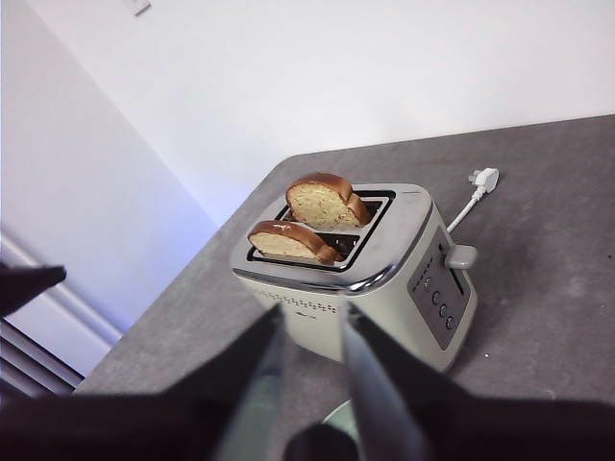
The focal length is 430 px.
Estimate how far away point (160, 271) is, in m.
1.593
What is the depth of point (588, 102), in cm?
67.3
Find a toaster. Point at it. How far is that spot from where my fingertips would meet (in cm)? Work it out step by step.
Where the fingertips would meet: at (314, 312), depth: about 13.4 cm
Toaster: at (402, 268), depth: about 39.6 cm
Forward = object depth - fingertip depth = 39.6 - 13.4 = 26.2 cm
Right of the fingertips: about 8.0 cm
Down from the fingertips: about 1.0 cm
Total distance = sqrt(forward^2 + right^2 + down^2) = sqrt(26.2^2 + 8.0^2 + 1.0^2) = 27.4 cm
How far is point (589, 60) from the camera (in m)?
0.629
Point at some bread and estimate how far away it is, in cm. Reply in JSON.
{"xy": [321, 199], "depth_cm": 49.0}
